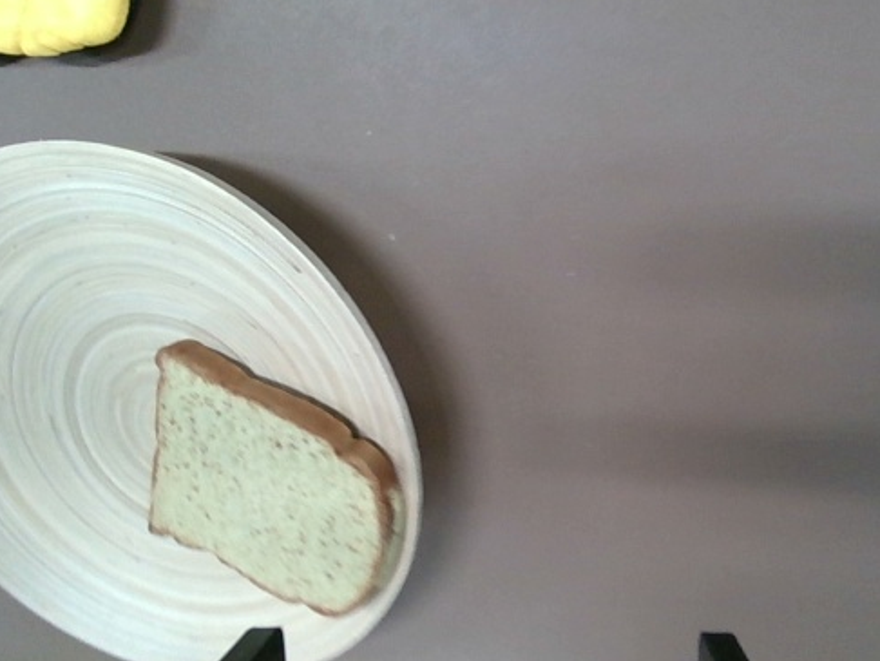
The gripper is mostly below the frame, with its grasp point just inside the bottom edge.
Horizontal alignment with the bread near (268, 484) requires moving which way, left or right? Pretty sure it's left.
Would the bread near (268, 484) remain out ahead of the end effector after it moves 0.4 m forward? No.
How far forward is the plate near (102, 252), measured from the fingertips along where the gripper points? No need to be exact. Around 19 cm forward.
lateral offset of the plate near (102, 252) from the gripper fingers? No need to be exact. Around 20 cm to the left.
